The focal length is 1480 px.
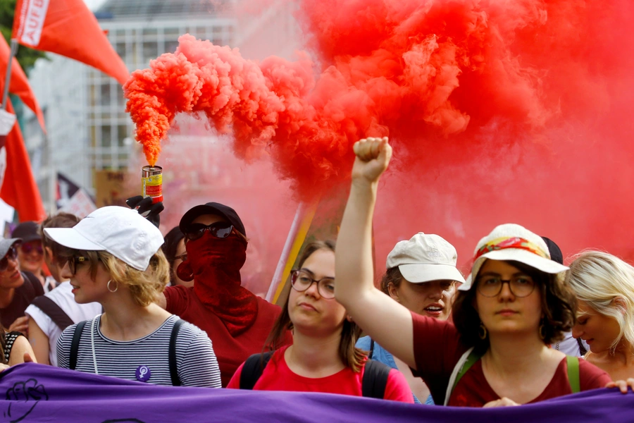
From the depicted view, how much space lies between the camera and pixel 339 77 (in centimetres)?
1179

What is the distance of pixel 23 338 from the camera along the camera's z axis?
264 inches

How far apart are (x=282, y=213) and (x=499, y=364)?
1041cm

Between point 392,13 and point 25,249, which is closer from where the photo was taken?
point 392,13

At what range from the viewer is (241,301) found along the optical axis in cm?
757

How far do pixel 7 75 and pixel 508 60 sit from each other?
757 centimetres

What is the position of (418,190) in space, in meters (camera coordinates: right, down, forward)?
(0.84, -0.17, 12.34)

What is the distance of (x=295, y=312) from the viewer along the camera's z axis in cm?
548

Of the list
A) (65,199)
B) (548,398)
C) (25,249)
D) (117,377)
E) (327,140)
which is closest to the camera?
(548,398)

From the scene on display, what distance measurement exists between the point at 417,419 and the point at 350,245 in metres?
0.60

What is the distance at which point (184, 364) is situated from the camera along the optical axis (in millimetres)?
6012

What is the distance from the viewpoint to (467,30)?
1133cm

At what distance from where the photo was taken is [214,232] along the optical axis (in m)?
7.84

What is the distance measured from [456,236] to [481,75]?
6.02 feet

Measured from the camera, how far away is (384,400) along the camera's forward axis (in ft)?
16.2

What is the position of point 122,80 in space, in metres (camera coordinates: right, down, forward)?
(-2.38, -1.60, 18.09)

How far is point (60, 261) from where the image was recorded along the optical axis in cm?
690

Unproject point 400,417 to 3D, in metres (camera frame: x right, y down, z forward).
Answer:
(0.27, 0.68, 4.87)

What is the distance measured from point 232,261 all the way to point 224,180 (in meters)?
23.7

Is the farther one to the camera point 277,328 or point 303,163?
point 303,163

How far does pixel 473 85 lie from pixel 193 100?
250cm

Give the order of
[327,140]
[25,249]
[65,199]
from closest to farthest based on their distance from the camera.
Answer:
[327,140] < [25,249] < [65,199]

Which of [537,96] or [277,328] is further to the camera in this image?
[537,96]
